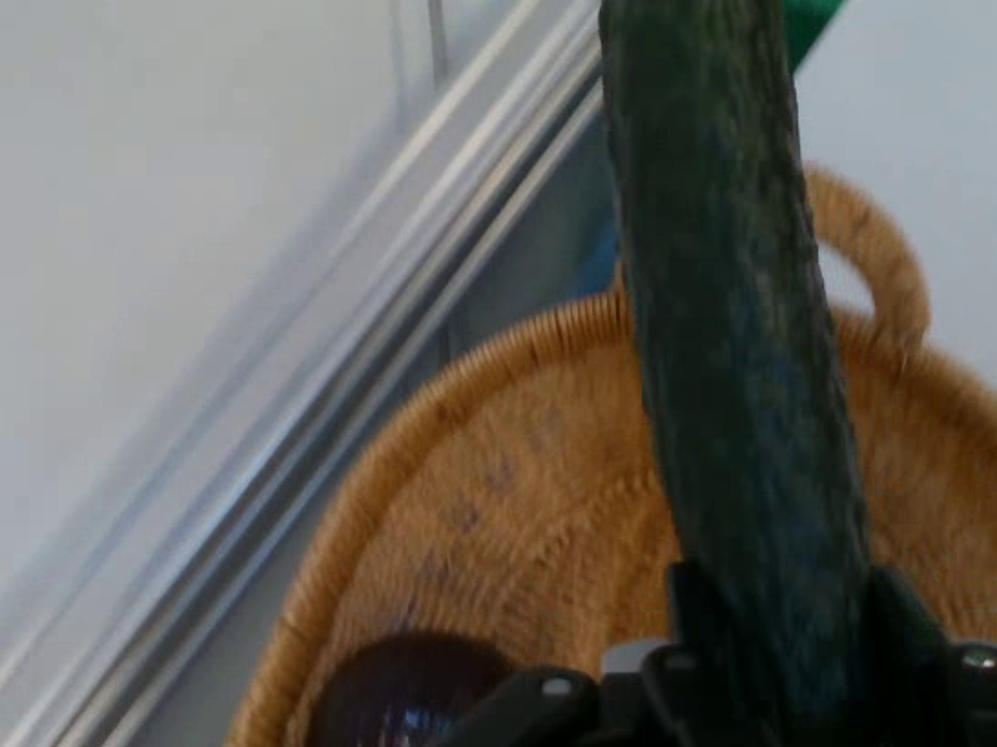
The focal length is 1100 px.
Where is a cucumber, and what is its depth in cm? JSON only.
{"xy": [739, 365], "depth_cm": 16.0}
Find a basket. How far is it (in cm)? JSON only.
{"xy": [491, 476], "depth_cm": 43.0}
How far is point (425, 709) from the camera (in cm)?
35.2
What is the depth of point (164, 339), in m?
0.570
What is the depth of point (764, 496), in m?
0.160
